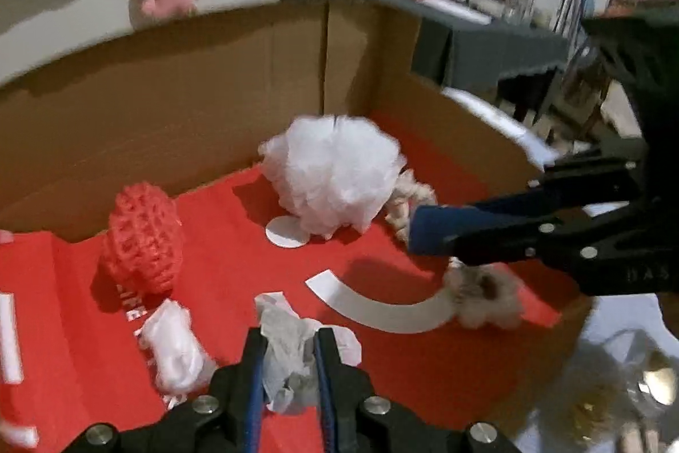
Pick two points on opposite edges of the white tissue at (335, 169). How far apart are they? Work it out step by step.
Physical size ≈ 8.3 cm
Edges: (292, 122), (377, 214)
Size in the image = √((377 - 292)² + (214 - 122)²) = 125 px
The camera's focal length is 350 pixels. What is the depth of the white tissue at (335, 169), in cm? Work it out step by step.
Depth = focal length × physical size / size in the image = 350 × 8.3 / 125 = 23.2 cm
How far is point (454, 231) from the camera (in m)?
0.160
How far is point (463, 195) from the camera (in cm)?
26.4
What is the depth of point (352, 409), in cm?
7.9
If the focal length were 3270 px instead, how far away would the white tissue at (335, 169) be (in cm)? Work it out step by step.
Depth = focal length × physical size / size in the image = 3270 × 8.3 / 125 = 217.1 cm
